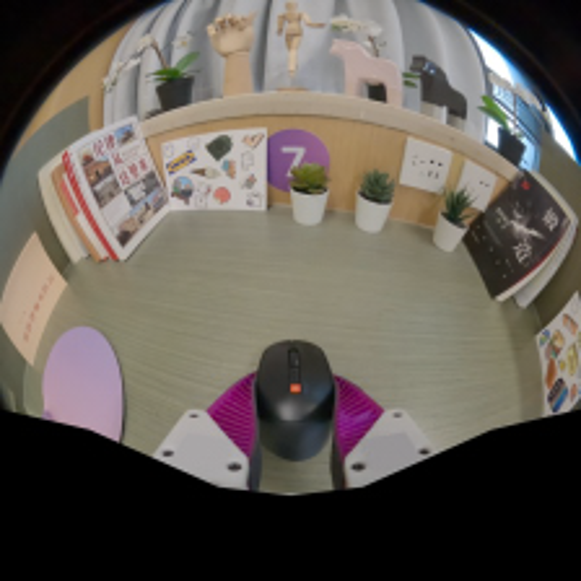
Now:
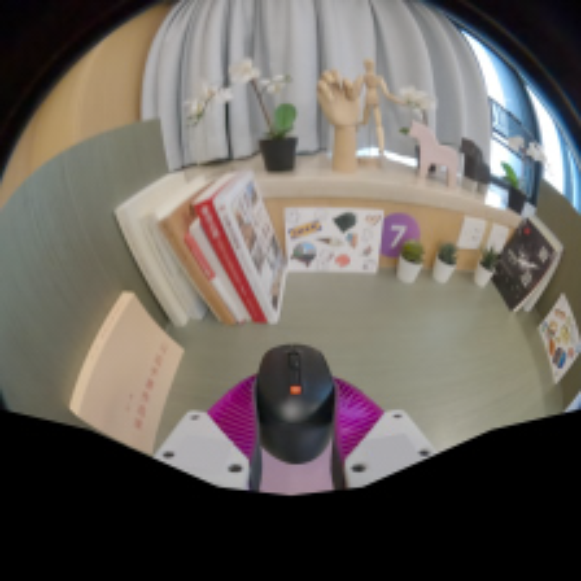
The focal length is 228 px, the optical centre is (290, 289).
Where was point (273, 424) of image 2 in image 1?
on the gripper
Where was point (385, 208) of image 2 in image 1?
[268, 125]
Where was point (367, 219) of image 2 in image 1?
[245, 140]
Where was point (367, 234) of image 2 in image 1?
[246, 160]
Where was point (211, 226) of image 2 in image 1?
[68, 169]
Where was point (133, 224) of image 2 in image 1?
[42, 180]
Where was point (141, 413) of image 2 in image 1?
[28, 329]
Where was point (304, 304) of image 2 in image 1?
[159, 242]
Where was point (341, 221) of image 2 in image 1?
[214, 148]
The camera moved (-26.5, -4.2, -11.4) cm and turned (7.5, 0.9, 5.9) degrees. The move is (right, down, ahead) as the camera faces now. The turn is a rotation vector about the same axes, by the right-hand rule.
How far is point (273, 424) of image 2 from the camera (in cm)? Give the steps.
Match in image 1: it moves with the camera, so can't triangulate
Depth by eye ≈ 11.1 cm
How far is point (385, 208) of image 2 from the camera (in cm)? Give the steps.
Match in image 1: (268, 125)
Lens distortion: too large to triangulate
Depth by eye ≈ 43.4 cm
